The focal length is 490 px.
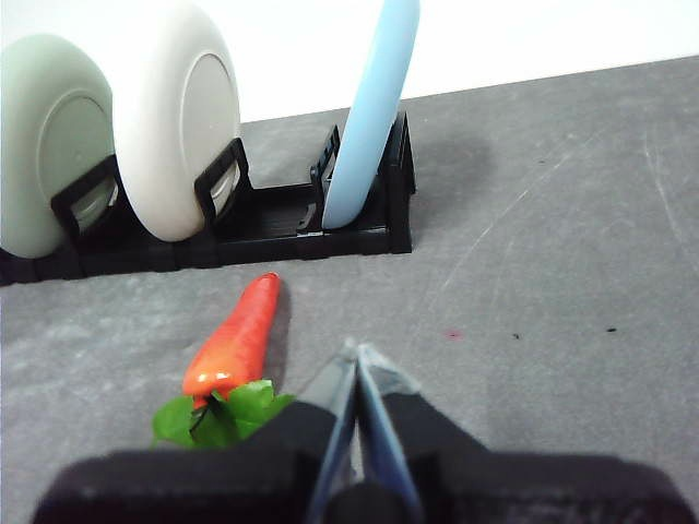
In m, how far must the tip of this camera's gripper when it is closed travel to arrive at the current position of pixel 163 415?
0.14

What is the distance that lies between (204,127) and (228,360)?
0.694ft

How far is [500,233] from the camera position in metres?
0.39

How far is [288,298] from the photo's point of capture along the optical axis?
368 millimetres

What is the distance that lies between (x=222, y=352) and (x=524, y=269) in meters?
0.21

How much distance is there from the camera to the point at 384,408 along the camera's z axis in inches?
3.68

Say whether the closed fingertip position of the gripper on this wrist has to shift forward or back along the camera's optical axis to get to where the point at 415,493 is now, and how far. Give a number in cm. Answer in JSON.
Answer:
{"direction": "back", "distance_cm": 6.3}

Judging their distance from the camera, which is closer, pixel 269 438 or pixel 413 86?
pixel 269 438

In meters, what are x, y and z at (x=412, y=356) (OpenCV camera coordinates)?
(0.033, 0.058, 0.297)

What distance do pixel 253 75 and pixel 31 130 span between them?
0.42 m

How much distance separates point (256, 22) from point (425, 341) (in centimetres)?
58.9

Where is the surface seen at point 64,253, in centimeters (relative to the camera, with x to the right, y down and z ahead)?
(-26.3, -0.6, 44.4)

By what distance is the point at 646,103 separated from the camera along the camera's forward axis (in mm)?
557

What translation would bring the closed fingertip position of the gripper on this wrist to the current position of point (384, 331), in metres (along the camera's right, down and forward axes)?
(0.018, 0.020, 0.187)

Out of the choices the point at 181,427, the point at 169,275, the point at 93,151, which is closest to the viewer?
the point at 181,427

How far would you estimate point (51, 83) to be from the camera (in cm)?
39.3

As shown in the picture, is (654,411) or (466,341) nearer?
(654,411)

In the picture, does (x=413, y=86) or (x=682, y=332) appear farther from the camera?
(x=413, y=86)

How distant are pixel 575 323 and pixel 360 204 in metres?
0.17

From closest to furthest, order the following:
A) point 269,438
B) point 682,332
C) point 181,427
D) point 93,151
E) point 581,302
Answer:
point 269,438
point 181,427
point 682,332
point 581,302
point 93,151

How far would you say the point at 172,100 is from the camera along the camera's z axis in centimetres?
34.4

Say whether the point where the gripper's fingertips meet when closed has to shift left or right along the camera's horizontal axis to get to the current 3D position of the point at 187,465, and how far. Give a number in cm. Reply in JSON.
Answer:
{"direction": "left", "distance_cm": 1.9}

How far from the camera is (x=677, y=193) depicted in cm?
39.1

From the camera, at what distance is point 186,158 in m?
0.37

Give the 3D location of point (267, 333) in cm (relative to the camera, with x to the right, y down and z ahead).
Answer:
(-5.8, 4.7, 31.4)

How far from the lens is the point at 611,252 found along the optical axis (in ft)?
1.13

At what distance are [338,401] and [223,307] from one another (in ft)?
0.97
